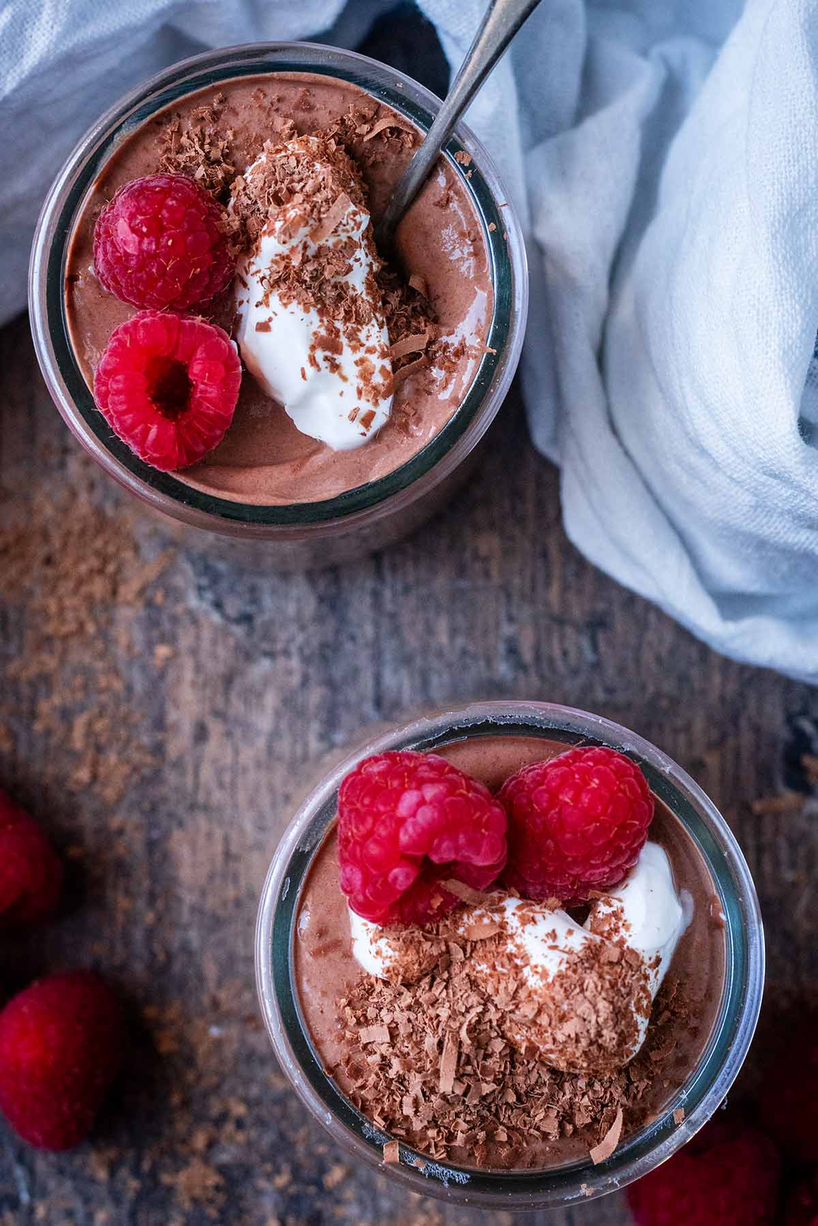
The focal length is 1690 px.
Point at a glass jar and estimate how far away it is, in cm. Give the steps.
Location: (360, 503)
Endpoints: (191, 61), (357, 554)
Size in pixels = sqrt((357 - 191)^2 + (554 - 61)^2) = 520 px
Actual size ≈ 7.4 cm
Distance from the camera = focal length * actual size / size in pixels = 1690 * 7.4 / 520 = 24.1 cm
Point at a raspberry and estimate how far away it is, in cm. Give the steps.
Location: (414, 836)
Endpoints: (350, 905), (469, 777)
Size in pixels = sqrt((469 - 350)^2 + (905 - 777)^2) = 175 px
Actual size ≈ 2.3 cm
Distance from the camera = focal length * actual size / size in pixels = 1690 * 2.3 / 175 = 22.2 cm
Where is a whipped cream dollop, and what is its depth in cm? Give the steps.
Location: (558, 963)
Endpoints: (362, 965), (669, 963)
Size in pixels = sqrt((669 - 362)^2 + (965 - 963)^2) = 307 px
Actual size ≈ 4.2 cm
Distance from the camera = focal length * actual size / size in pixels = 1690 * 4.2 / 307 = 23.1 cm
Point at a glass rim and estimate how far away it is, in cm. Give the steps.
Location: (572, 1172)
Endpoints: (255, 963), (763, 970)
Size in pixels = sqrt((763 - 255)^2 + (970 - 963)^2) = 508 px
Actual size ≈ 7.3 cm
Distance from the camera = focal length * actual size / size in pixels = 1690 * 7.3 / 508 = 24.3 cm
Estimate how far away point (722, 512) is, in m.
0.26
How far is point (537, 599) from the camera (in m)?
0.29
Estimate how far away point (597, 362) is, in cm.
27.2
